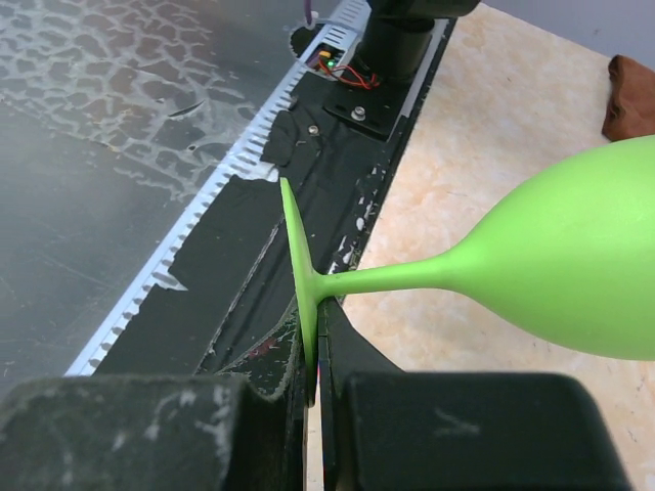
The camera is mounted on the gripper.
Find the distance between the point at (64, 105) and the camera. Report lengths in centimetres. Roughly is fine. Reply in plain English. The camera depth at the point at (64, 105) is 32 cm.
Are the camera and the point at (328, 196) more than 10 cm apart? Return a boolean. true
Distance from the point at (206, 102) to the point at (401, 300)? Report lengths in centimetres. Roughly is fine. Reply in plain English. Going straight from the point at (401, 300) to the point at (206, 102) covers 24 cm.
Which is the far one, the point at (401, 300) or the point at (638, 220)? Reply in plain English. Of the point at (401, 300) and the point at (638, 220), the one sitting further away is the point at (401, 300).
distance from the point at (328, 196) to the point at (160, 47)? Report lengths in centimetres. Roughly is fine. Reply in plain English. Straight-line distance, the point at (328, 196) to the point at (160, 47): 22 cm.
